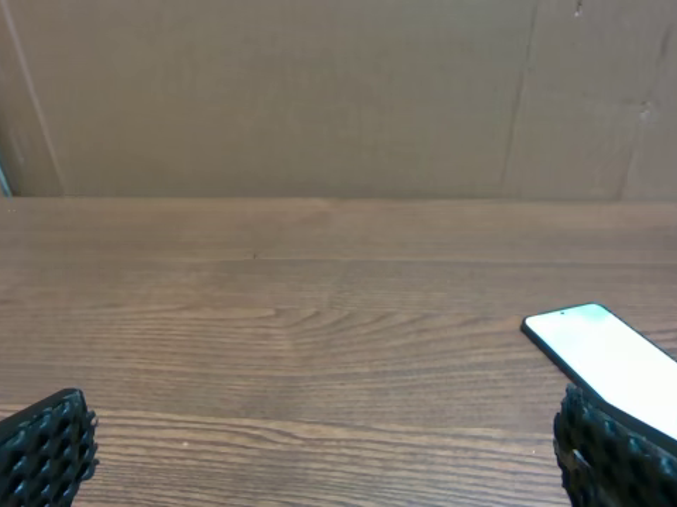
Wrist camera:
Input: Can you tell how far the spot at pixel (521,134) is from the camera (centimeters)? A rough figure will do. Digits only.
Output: 58
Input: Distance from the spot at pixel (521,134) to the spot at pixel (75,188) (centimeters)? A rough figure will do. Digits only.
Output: 64
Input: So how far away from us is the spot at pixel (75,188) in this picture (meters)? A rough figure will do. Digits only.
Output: 0.68
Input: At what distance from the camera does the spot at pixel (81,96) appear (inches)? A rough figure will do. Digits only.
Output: 24
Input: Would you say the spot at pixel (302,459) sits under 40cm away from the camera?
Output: Yes.
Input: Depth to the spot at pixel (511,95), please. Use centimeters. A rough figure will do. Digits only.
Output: 55
